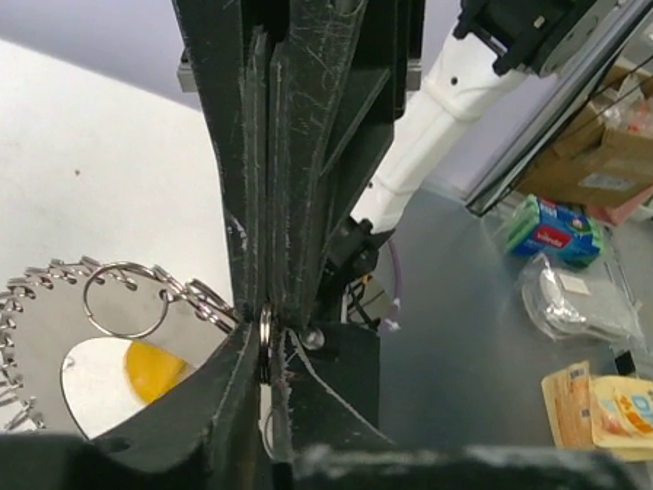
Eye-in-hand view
Operator: Say which is more distant from the camera: the point at 591,376 or the point at 647,86.
Robot: I'd go with the point at 647,86.
Operator: What distance is the point at 340,169 from the camera at, in m? No need to be exact.
Robot: Its depth is about 0.17 m.
Operator: Judge whether the point at 349,317 lies more than 1 m away from the camera.
Robot: No.
